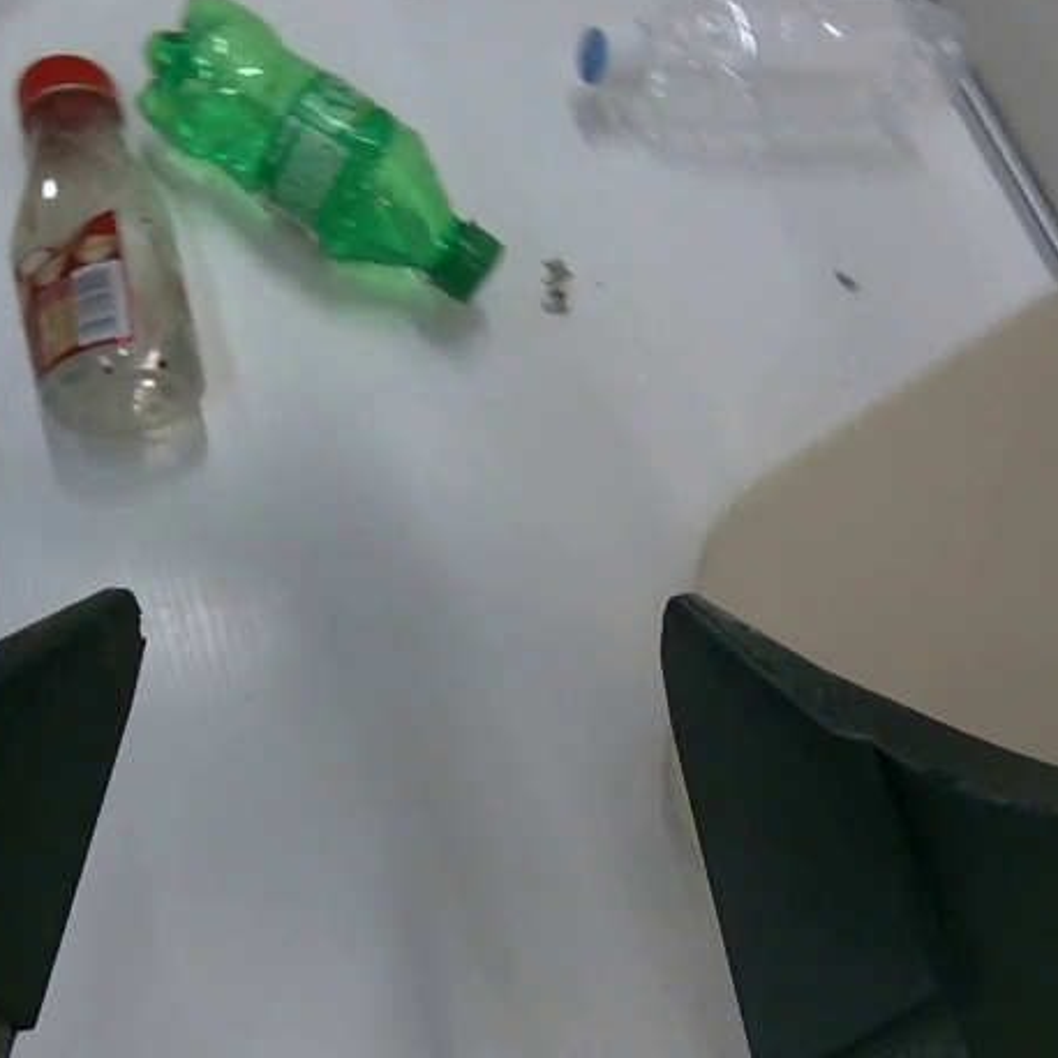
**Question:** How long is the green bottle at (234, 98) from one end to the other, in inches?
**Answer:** 6.4 in

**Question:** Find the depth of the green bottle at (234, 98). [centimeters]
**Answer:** 35.2 cm

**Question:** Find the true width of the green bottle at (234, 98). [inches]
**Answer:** 2.1 in

